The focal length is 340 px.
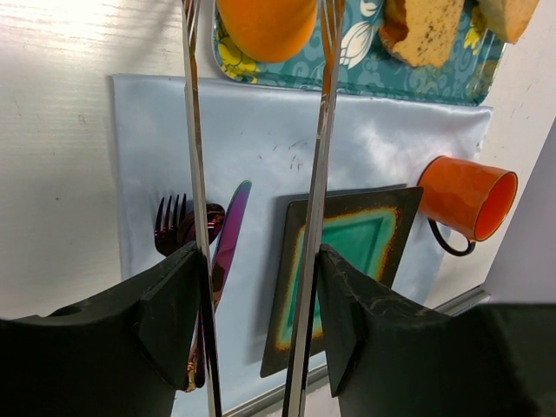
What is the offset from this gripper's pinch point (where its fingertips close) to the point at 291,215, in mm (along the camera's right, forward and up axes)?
(23, 147, 14)

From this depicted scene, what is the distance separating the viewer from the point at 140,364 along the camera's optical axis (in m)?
0.078

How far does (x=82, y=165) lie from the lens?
0.691 ft

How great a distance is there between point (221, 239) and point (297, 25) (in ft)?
0.566

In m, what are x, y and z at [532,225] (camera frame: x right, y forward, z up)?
(0.547, 0.705, -0.028)

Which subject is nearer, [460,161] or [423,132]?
[423,132]

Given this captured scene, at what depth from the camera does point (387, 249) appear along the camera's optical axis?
432 millimetres

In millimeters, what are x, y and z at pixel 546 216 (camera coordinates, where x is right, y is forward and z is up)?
(560, 687, -10)

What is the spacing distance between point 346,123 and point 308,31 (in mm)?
113

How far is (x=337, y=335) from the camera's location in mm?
93

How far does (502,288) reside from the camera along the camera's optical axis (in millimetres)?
779

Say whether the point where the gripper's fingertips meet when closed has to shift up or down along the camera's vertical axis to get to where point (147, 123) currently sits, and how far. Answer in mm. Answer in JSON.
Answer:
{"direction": "up", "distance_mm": 72}

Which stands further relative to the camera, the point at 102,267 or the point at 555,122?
the point at 555,122

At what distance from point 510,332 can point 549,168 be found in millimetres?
824

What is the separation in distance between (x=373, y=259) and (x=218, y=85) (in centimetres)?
30.0

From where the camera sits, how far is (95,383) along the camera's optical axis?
0.062 metres

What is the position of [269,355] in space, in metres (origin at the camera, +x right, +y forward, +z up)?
(-0.002, 0.362, -0.153)

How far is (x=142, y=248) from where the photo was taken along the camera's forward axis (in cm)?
25.1

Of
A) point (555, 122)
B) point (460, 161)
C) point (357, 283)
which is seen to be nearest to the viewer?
point (357, 283)

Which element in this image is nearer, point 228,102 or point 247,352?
point 228,102

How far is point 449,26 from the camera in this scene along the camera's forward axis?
1.019ft

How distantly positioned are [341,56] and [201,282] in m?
0.234

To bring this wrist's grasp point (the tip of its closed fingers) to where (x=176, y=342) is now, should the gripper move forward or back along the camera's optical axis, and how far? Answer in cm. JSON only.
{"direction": "back", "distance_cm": 4.4}

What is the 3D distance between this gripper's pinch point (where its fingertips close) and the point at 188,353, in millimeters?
50

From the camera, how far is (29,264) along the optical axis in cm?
21.5

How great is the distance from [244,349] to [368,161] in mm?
242

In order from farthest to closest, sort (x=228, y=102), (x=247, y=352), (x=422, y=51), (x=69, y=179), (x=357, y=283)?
(x=247, y=352) → (x=422, y=51) → (x=228, y=102) → (x=69, y=179) → (x=357, y=283)
